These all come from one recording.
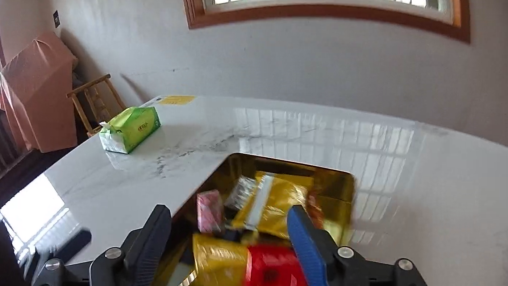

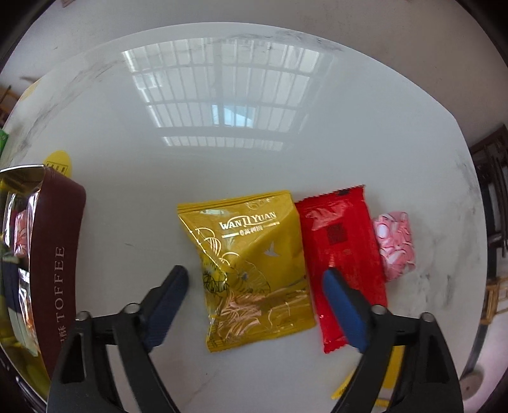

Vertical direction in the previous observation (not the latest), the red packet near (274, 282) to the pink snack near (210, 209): up.
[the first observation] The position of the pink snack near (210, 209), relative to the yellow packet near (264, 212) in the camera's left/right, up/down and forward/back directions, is 0.06 m left, 0.00 m up and 0.00 m forward.
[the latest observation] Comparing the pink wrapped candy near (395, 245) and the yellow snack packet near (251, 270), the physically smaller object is the pink wrapped candy.
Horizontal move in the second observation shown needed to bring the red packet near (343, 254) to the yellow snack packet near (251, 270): left.
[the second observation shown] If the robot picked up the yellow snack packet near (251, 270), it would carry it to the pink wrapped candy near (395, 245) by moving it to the right in the frame.
